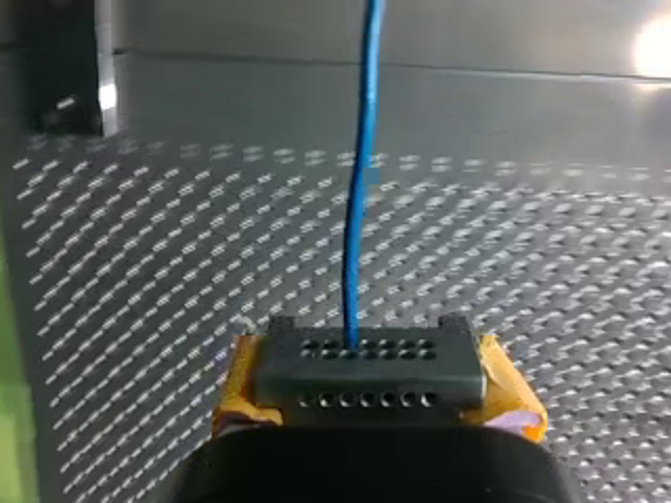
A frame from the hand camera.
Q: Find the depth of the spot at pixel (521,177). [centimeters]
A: Roughly 39 cm
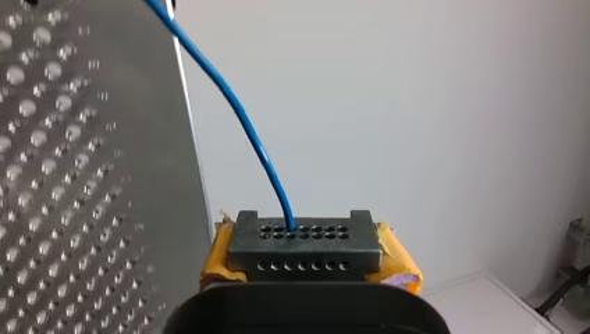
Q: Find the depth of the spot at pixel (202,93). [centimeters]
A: Roughly 87 cm
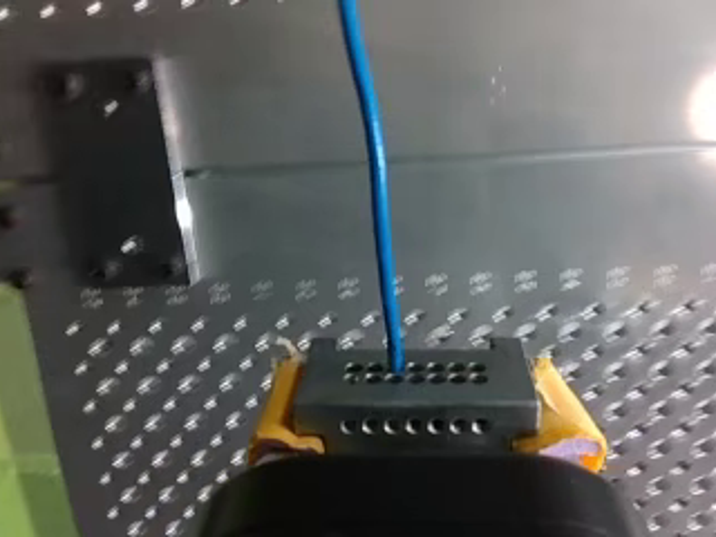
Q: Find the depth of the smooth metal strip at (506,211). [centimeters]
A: Roughly 29 cm
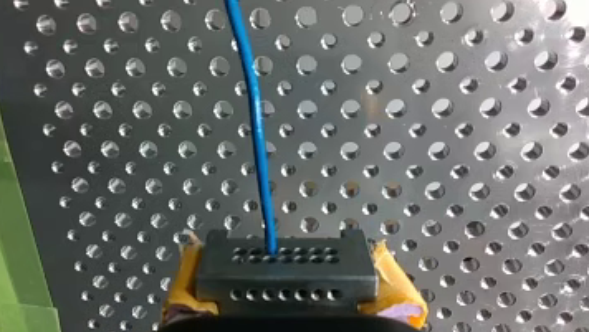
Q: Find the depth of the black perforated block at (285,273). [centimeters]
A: Roughly 11 cm
